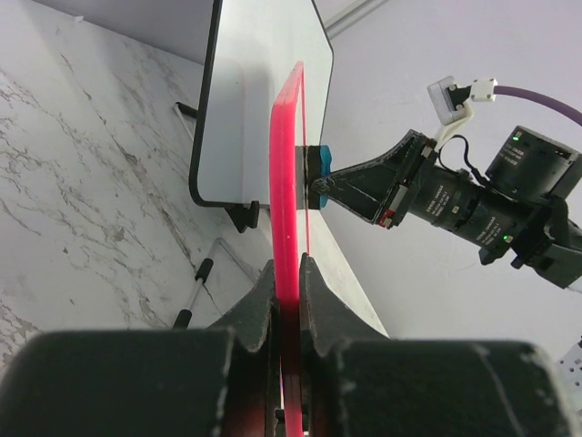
Query: how far away is point x=256, y=217 from the camera in this shot
Result: The camera is 407 millimeters from point x=256, y=217.
Query: what is distance of point x=75, y=138 to the camera
Result: Looks like 268 millimeters.
Query: what's the real distance point x=140, y=106 to point x=556, y=253
Result: approx 442 millimeters
Query: In three-dimensional space, how far apart are point x=256, y=217 and point x=478, y=176?
Result: The distance is about 237 millimeters.
Query: Checking: how far is point x=151, y=17 from my camera right now?
Result: Somewhere near 410 millimeters.
Query: From where the camera stands, is point x=478, y=176 or point x=189, y=304 closer?
Result: It's point x=189, y=304.
